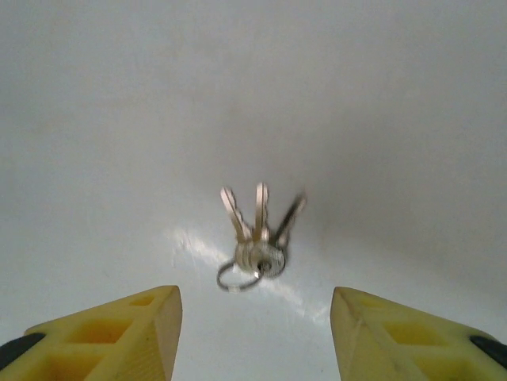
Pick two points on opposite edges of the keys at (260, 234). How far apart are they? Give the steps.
True size ≈ 4.4 cm
Edges: (259, 281), (263, 183)
Apparent size = √((263 - 259)² + (281 - 183)²) = 98 px
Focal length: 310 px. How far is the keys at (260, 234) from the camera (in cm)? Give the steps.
Depth = focal length × true size / apparent size = 310 × 4.4 / 98 = 13.9 cm
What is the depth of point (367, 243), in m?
0.124
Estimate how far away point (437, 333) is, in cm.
6.6
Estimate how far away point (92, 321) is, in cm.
7.1
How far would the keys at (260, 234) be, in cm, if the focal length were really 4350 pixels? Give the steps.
Depth = focal length × true size / apparent size = 4350 × 4.4 / 98 = 195.3 cm
